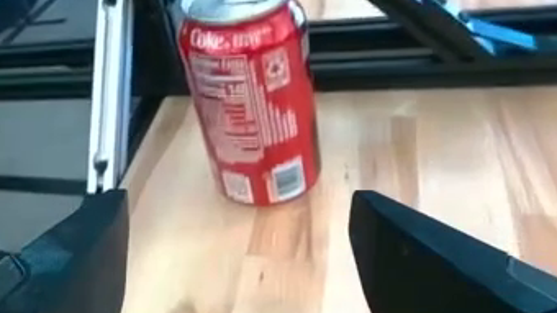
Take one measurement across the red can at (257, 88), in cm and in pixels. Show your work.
True span ≈ 6.0 cm
Opposite edges: (193, 94), (312, 83)
Span in the image = √((312 − 193)² + (94 − 83)²) = 120 px
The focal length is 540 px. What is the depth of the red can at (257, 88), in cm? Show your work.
Depth = focal length × true span / span in the image = 540 × 6.0 / 120 = 27.0 cm
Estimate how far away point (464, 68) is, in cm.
35.2
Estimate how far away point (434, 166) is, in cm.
31.0
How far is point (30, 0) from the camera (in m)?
2.867
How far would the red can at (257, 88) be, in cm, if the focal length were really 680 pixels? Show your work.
Depth = focal length × true span / span in the image = 680 × 6.0 / 120 = 34.0 cm
